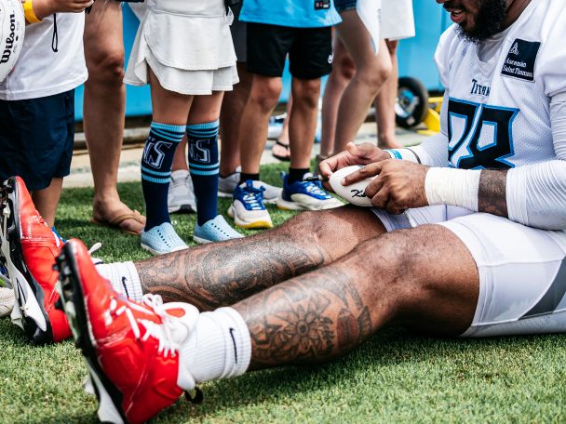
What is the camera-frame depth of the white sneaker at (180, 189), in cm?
409.0
